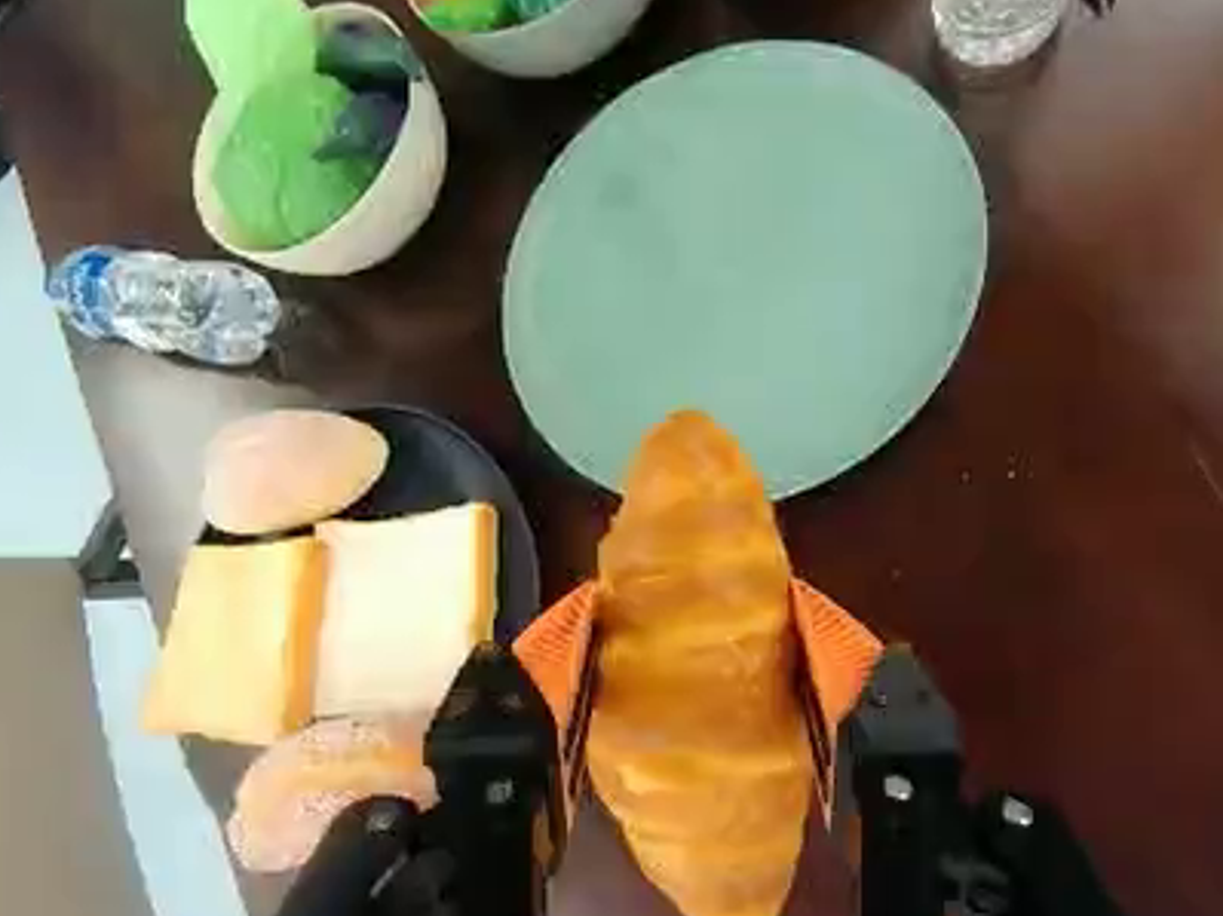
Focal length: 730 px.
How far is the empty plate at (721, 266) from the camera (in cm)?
39.2
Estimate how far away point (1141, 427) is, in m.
0.312
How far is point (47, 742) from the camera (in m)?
0.603
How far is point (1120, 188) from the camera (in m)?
0.335
